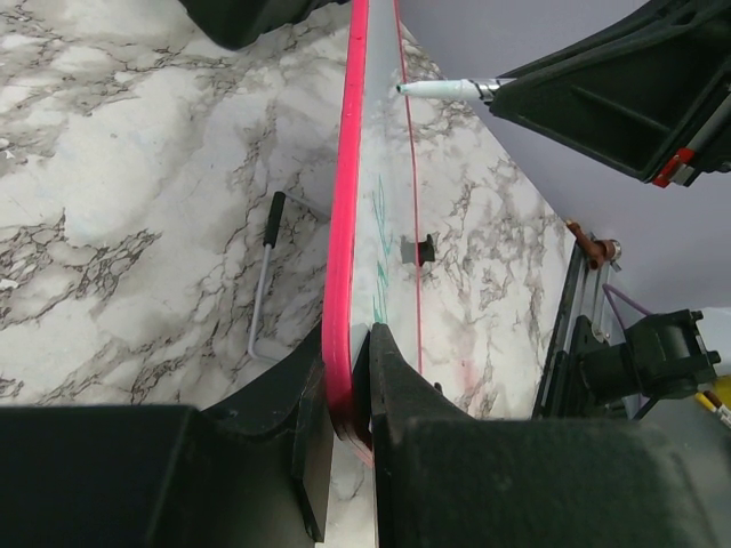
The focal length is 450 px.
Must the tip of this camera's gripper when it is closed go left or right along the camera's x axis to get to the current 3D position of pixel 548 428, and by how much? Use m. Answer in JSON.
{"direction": "right", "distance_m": 0.020}

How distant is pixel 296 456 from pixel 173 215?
0.293 m

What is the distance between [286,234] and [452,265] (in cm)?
21.1

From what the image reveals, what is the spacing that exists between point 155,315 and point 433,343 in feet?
0.831

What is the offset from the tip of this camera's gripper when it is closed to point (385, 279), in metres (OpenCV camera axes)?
(0.013, -0.019, 0.036)

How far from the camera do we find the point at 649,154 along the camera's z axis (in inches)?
8.29

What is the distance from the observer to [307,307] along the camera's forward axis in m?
0.363

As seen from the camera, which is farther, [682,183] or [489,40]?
[489,40]

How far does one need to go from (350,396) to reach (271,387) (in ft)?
0.068

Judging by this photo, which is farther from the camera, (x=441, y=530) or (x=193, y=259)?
(x=193, y=259)

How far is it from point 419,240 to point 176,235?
25.8cm

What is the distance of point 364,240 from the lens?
140mm

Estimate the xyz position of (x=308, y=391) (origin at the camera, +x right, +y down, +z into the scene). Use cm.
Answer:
(-1.2, 2.2, 9.0)

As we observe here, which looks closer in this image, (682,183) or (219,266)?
(682,183)

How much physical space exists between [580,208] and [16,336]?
2.551ft

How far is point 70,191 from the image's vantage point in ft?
0.938

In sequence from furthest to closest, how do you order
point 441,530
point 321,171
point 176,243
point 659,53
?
point 321,171
point 176,243
point 659,53
point 441,530

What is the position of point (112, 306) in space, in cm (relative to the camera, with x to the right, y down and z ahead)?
(-15.8, 1.7, 27.4)

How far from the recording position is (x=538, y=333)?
56.2 centimetres

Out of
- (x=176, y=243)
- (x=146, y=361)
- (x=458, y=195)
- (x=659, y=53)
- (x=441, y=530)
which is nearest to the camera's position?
(x=441, y=530)

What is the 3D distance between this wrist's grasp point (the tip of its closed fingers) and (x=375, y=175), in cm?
6.3

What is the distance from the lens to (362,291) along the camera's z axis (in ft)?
0.427

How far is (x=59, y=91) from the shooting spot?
0.308 metres

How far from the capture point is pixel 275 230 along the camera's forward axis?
14.56 inches

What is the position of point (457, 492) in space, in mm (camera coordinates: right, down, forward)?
(6, 15, 31)

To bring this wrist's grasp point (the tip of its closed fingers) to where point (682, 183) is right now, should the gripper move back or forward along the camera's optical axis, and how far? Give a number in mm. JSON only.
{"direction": "forward", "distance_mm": 59}

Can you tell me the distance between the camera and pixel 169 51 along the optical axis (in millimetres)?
381
